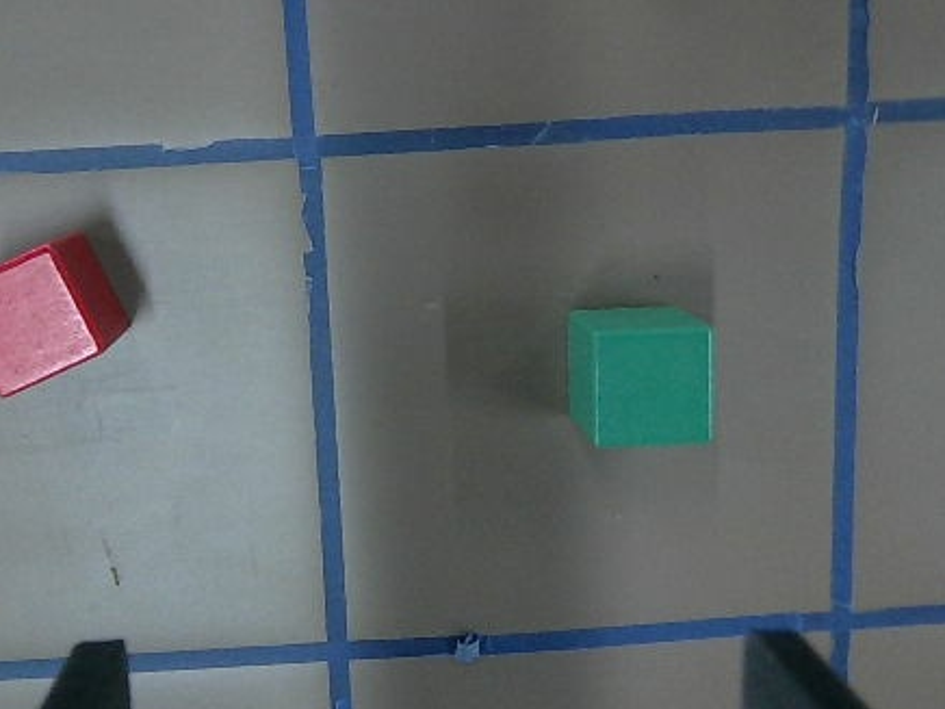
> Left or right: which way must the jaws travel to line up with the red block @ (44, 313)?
Left.
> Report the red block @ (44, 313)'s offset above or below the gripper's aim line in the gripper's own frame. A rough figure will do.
Up: 2 centimeters.
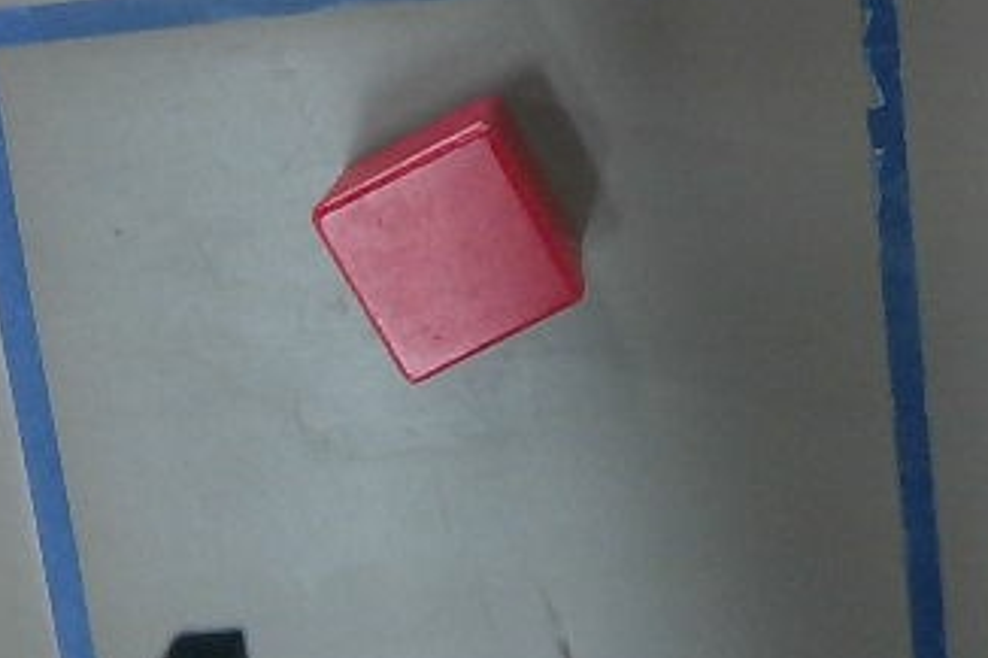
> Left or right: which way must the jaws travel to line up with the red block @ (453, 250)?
Left.
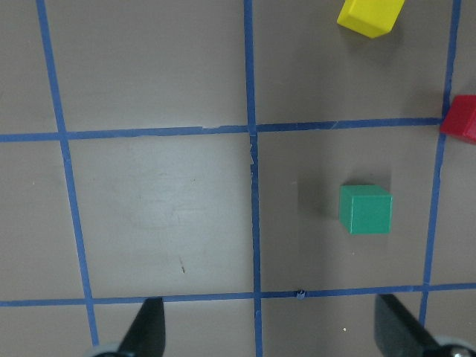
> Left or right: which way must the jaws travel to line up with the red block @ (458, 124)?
Right.
